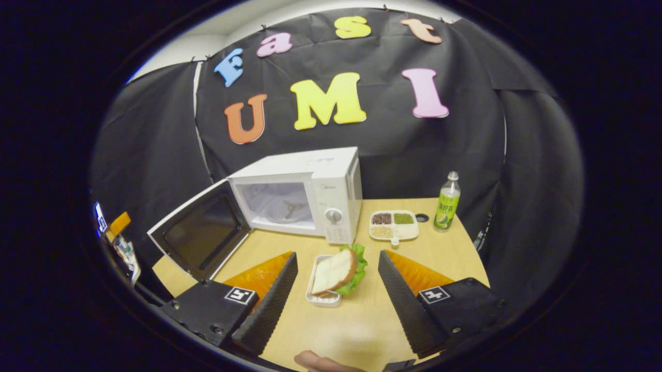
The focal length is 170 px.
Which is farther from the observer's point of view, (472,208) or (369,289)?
(472,208)

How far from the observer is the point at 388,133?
0.688 meters

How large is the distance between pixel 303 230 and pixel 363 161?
1.527ft

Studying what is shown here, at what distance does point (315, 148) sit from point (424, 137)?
0.538 meters

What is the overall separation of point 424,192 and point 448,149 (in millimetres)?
286

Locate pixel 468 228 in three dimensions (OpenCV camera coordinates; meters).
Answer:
(0.919, 0.300, 0.793)

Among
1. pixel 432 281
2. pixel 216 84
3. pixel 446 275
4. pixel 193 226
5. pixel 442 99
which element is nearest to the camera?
pixel 432 281

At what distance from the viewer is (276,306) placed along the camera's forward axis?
0.237ft

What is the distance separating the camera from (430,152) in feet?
2.202

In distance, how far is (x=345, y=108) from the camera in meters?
0.685

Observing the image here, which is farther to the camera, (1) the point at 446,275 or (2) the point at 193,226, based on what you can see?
(2) the point at 193,226

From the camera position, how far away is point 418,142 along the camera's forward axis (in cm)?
66.8

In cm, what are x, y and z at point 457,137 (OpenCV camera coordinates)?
(61.9, -28.5, 59.4)

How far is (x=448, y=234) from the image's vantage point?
434 mm

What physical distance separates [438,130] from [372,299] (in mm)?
794

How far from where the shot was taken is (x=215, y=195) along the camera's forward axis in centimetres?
44.6

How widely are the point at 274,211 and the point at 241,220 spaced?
0.150 meters

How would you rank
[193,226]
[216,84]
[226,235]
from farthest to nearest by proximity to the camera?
[216,84] > [226,235] > [193,226]

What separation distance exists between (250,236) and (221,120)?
0.824m

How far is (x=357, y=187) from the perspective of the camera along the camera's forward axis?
56.1 cm

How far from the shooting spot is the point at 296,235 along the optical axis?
0.558 metres

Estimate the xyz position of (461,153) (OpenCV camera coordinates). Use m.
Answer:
(0.652, -0.202, 0.622)
